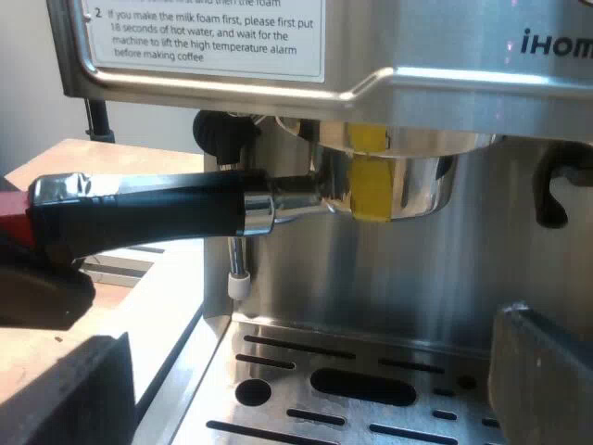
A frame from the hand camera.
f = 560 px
[request] Let me know the depth of the black knob near column 222, row 134.
[reply] 28 centimeters
[request] Which of the spot at column 157, row 100 and the spot at column 420, row 288 is at the front, depth-wise?
[reply] the spot at column 157, row 100
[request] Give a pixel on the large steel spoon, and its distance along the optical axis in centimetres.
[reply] I'd need a view that shows the large steel spoon, and this one doesn't.
[request] In terms of distance to the camera, which is greater: the spot at column 526, row 418 or the espresso machine near column 445, row 269?
[reply] the espresso machine near column 445, row 269
